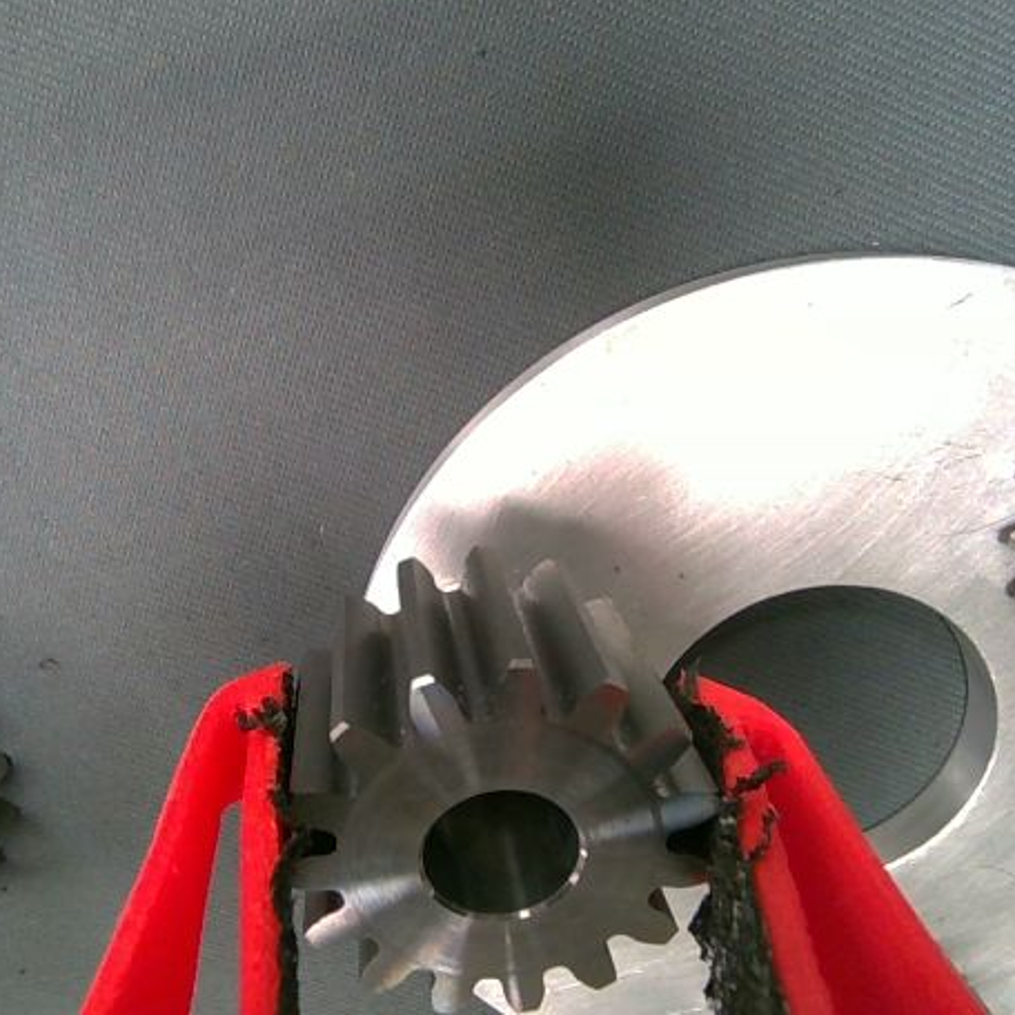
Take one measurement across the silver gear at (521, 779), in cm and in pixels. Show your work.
Actual size ≈ 3.8 cm
Endpoints: (290, 785), (708, 775)
Size in the image = √((708 - 290)² + (785 - 775)²) = 418 px
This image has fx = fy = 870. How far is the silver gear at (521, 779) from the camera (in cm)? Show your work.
Depth = focal length · actual size / size in the image = 870 · 3.8 / 418 = 7.9 cm
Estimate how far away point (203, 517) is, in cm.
12.7
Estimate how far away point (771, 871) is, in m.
0.073
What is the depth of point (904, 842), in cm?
13.3
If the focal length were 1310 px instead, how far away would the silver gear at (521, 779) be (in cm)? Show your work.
Depth = focal length · actual size / size in the image = 1310 · 3.8 / 418 = 11.9 cm
